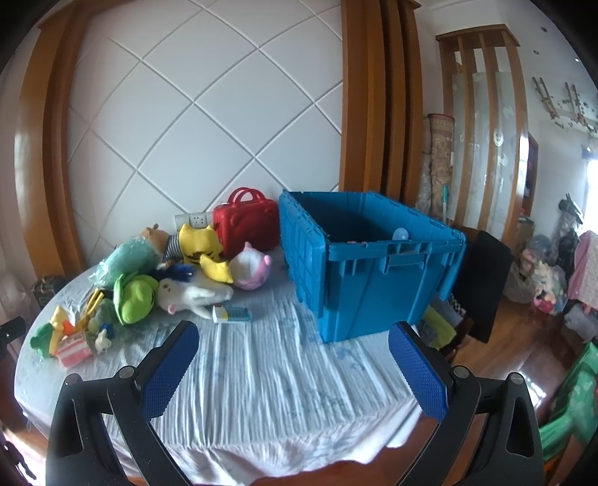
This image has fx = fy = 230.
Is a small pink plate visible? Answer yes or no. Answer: No.
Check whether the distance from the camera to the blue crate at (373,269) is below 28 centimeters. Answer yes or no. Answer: No.
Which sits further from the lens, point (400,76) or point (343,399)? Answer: point (400,76)
